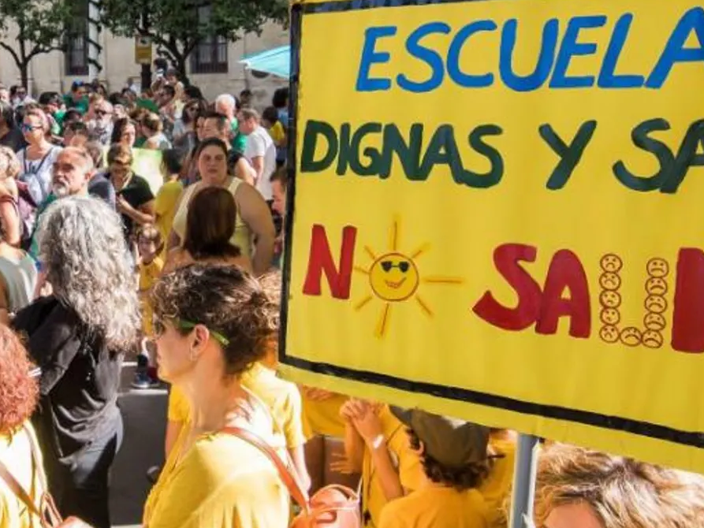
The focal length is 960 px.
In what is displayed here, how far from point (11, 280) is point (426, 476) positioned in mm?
2296

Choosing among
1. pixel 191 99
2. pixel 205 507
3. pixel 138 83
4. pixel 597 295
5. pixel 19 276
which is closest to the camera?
pixel 597 295

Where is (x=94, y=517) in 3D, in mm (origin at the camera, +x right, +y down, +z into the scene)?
(-929, 914, 3397)

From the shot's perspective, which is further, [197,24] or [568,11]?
[197,24]

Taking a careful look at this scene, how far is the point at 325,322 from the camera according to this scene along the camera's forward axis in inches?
75.0

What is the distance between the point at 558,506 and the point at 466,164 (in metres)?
0.66

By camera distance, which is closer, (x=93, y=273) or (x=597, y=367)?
(x=597, y=367)

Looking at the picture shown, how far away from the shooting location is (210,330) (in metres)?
2.40

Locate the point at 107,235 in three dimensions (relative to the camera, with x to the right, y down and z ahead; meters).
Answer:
(-0.89, -0.10, 3.42)

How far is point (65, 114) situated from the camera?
40.4 ft

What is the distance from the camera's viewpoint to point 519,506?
5.72 feet

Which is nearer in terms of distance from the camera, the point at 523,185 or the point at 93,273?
the point at 523,185

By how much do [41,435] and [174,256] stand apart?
1.59 m

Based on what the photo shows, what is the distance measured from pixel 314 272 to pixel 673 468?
721 millimetres

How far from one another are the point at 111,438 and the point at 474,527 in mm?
1502

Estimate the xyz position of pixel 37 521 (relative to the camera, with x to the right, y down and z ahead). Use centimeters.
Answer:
(-81, 66, 241)

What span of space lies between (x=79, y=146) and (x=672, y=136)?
20.0 ft

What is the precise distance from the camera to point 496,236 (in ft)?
5.63

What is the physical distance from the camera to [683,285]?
1.57m

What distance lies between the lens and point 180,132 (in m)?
11.1

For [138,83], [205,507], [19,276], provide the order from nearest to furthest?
1. [205,507]
2. [19,276]
3. [138,83]

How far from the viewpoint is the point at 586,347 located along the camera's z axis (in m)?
1.65

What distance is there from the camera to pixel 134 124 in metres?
9.31
